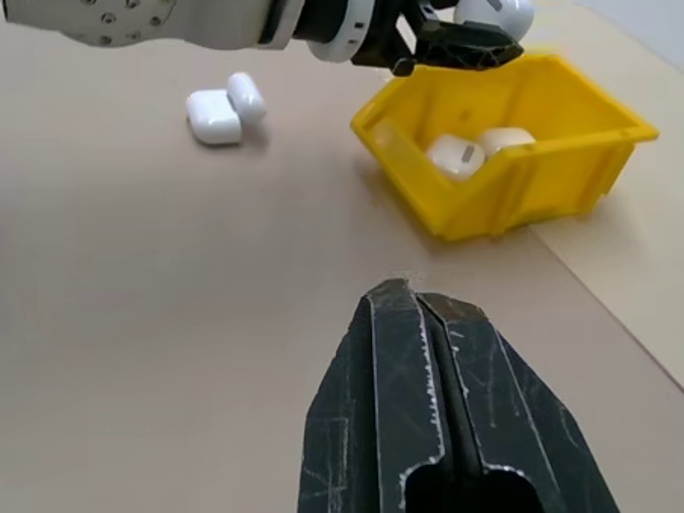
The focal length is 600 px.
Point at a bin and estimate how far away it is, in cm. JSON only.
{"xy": [530, 182], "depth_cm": 35.9}
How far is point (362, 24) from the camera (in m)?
0.314
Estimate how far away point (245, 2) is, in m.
0.284
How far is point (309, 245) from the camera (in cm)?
36.3
